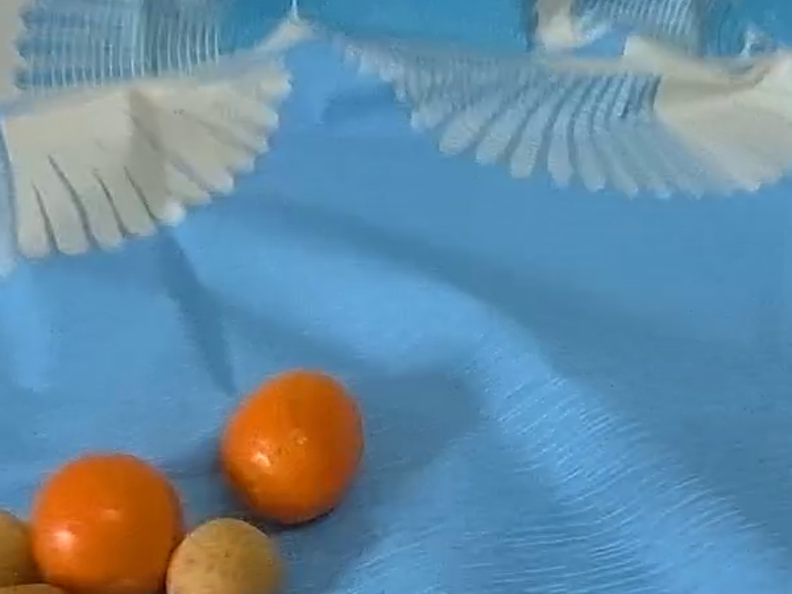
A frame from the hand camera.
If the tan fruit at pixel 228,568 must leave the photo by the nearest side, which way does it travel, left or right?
Left
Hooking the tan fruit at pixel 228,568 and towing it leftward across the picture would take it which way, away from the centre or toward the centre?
Away from the centre
